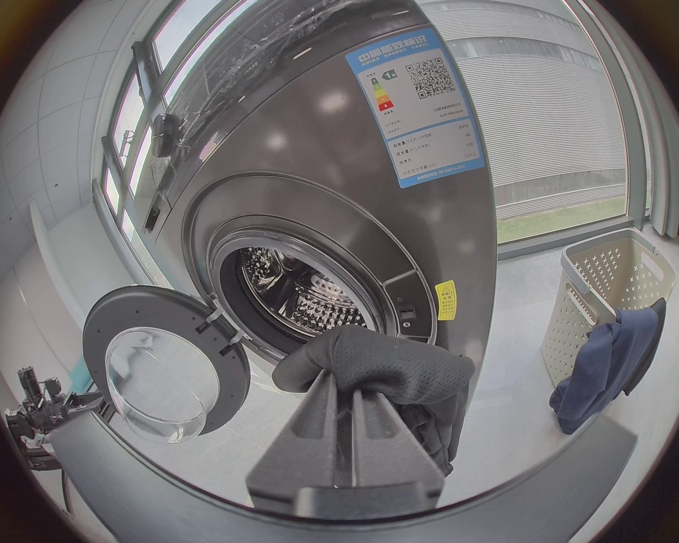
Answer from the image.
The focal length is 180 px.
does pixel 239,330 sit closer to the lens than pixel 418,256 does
no
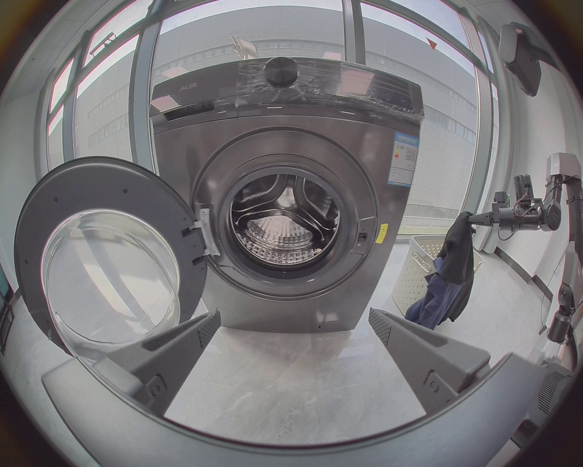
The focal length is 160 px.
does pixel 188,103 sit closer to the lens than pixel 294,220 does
yes
